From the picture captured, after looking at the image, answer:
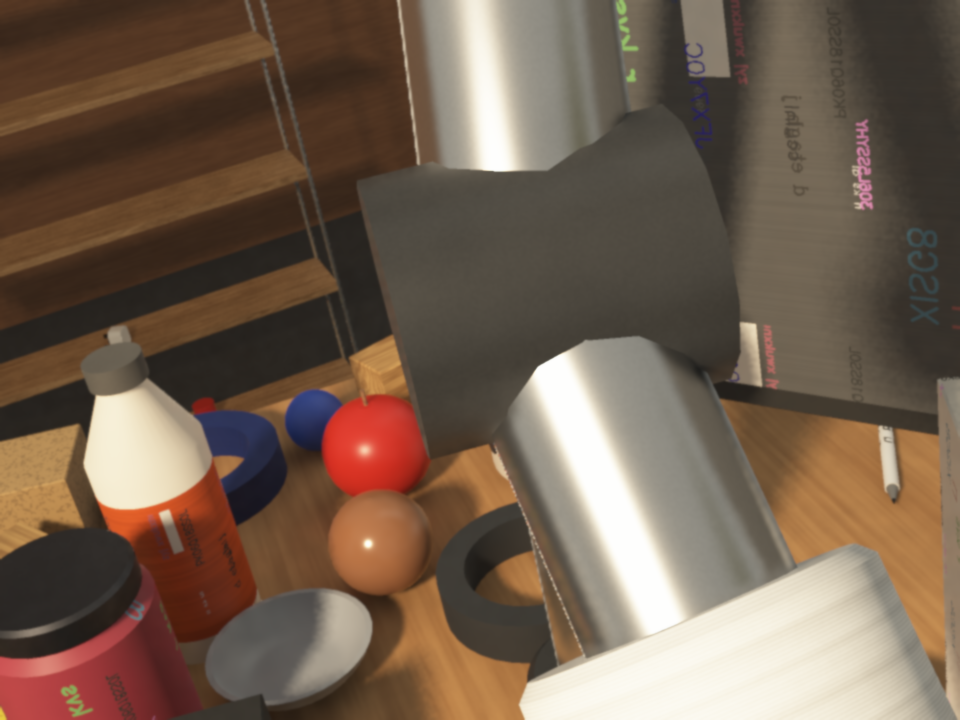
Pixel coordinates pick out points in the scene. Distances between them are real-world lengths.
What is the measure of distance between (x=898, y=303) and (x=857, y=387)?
4.9 cm

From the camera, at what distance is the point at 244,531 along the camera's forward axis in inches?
32.21

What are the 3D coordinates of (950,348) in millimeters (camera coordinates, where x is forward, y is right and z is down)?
(567, 196, -5)

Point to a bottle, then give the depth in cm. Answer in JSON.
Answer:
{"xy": [165, 498], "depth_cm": 67.0}

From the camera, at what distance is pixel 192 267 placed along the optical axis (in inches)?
141.62

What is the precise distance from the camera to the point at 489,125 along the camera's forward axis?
0.823 feet

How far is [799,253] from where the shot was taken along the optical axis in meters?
0.584

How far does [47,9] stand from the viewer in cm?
322.0

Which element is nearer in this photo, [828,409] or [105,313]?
[828,409]

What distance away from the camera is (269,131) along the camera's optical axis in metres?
3.540

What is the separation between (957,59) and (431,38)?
312 millimetres

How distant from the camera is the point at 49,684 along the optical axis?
552 millimetres

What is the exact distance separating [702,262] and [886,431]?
562 millimetres

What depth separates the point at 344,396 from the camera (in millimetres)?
939

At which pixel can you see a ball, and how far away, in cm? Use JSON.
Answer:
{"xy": [310, 417], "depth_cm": 85.8}

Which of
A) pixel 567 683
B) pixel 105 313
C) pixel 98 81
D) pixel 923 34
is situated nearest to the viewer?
pixel 567 683

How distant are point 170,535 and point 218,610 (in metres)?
0.055

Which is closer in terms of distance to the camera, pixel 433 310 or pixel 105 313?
pixel 433 310

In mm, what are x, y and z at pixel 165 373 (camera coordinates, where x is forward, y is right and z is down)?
(3086, -714, 31)
